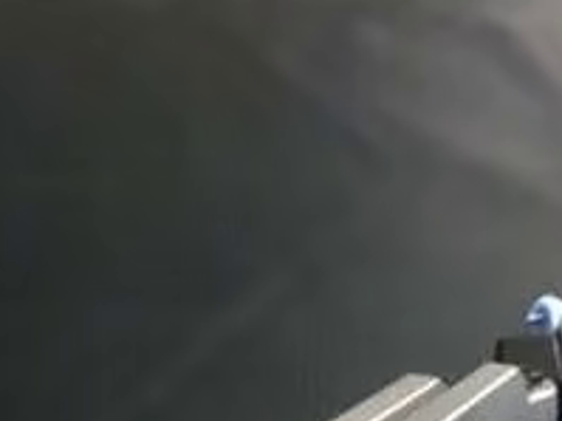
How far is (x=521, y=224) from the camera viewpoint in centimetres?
26.4

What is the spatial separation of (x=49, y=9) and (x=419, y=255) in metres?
0.173

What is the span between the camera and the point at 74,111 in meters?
0.311

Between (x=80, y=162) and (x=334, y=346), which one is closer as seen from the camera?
(x=334, y=346)

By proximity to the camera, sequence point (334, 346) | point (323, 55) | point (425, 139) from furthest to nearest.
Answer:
point (323, 55), point (425, 139), point (334, 346)

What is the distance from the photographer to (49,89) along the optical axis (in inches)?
12.60

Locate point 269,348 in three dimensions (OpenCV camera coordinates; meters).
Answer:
(-0.002, 0.034, 0.241)

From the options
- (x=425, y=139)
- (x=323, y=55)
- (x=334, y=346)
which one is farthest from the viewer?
(x=323, y=55)

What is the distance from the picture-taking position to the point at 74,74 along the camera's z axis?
1.068ft

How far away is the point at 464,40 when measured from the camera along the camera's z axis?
1.079 ft

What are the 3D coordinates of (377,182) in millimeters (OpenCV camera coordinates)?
(29, -8, 280)

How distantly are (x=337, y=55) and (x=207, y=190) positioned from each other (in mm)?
77

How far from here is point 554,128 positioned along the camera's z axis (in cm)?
29.2

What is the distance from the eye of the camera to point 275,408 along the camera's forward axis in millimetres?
228

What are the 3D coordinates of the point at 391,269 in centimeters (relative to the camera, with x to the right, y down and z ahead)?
(3.0, 1.6, 25.6)

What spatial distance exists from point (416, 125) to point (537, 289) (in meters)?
0.075

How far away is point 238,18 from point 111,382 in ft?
0.506

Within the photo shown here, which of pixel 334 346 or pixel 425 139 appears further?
pixel 425 139

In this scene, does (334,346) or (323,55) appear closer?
(334,346)

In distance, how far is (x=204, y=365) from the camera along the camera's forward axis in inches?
9.40

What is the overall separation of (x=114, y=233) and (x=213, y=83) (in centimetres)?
6.9

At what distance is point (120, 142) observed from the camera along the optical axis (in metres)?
0.300

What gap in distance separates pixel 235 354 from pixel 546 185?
0.104 metres
